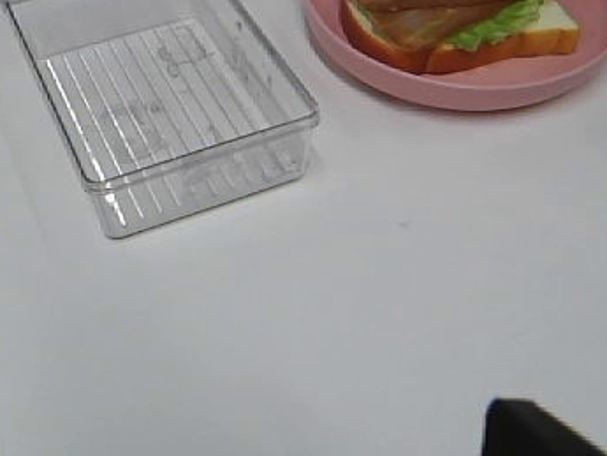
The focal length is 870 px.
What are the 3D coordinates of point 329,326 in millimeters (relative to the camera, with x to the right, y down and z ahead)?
(13, 49, 435)

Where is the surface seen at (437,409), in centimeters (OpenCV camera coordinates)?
(6.1, 8.4, 40.7)

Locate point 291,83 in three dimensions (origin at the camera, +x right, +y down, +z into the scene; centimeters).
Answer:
(-0.7, -8.2, 49.3)

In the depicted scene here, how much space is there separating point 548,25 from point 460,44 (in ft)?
0.194

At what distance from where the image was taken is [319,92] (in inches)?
21.80

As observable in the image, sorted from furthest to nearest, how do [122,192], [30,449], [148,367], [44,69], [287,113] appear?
[44,69]
[287,113]
[122,192]
[148,367]
[30,449]

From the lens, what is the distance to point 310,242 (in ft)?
1.547

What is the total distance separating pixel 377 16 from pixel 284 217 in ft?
0.530

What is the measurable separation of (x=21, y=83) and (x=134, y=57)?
0.076 m

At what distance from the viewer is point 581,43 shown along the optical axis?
575 mm

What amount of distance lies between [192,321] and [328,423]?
87 mm

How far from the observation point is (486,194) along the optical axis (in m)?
0.499

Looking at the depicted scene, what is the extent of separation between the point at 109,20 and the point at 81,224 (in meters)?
0.172

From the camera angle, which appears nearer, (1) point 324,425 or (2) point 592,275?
(1) point 324,425

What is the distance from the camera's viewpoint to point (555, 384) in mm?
419

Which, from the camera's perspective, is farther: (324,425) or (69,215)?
(69,215)

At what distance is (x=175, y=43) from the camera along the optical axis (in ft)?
1.913

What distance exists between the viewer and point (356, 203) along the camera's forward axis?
49.2 centimetres

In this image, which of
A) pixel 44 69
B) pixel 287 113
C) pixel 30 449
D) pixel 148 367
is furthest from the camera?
pixel 44 69

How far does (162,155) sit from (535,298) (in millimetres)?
224

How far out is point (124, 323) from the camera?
1.417 ft

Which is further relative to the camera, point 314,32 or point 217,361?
point 314,32

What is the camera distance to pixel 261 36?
0.515 meters
